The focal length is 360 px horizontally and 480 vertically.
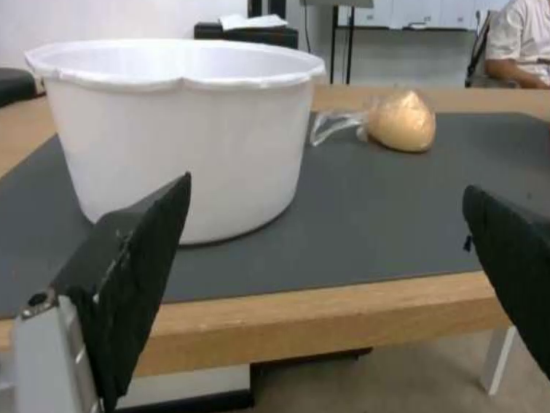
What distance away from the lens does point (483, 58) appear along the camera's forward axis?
2034 mm

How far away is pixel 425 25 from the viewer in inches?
110.94

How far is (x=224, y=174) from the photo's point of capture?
0.796ft

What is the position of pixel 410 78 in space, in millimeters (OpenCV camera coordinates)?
(1229, -870, 3096)

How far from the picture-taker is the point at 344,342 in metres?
0.232

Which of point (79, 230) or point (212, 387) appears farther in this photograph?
point (212, 387)

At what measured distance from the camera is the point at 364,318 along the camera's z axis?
227 millimetres

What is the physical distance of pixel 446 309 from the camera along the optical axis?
23.3 cm

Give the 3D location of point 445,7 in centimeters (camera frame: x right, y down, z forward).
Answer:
(142.5, -124.5, 281.5)

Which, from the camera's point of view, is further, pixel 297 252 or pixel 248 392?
pixel 248 392

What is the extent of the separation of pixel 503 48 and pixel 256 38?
1.763m

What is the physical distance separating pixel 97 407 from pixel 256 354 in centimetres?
15.2

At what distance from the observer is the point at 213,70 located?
40.0 centimetres

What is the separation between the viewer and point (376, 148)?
44.8 centimetres

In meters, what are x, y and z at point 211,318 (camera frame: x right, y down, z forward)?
(-0.038, 0.050, 0.217)

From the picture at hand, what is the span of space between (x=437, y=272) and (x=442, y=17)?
10.267ft

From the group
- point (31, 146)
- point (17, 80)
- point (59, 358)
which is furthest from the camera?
point (17, 80)

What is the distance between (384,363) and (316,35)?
218.5cm

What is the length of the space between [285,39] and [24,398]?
2.223 ft

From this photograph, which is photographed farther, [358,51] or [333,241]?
[358,51]

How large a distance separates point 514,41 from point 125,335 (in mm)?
2254

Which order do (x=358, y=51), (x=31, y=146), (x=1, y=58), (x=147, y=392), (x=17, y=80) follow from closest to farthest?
1. (x=31, y=146)
2. (x=17, y=80)
3. (x=1, y=58)
4. (x=147, y=392)
5. (x=358, y=51)

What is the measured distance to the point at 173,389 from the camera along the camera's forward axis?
42.36 inches
